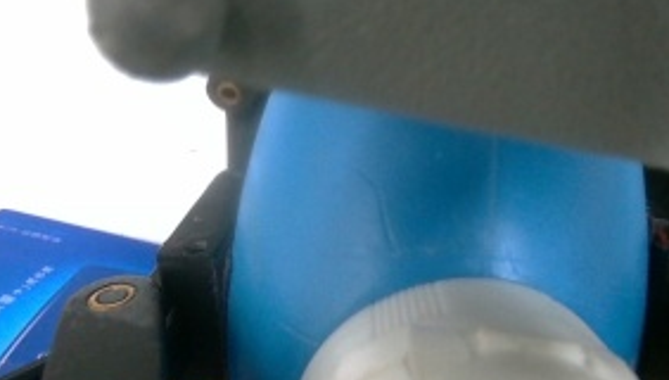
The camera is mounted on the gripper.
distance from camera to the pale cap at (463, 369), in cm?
5.0 cm

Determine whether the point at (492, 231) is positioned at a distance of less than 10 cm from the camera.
Yes

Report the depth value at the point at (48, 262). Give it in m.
0.327 m

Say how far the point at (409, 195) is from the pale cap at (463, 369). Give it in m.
0.022 m

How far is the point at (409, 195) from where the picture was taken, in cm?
6.4 cm

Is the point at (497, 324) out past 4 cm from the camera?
Yes

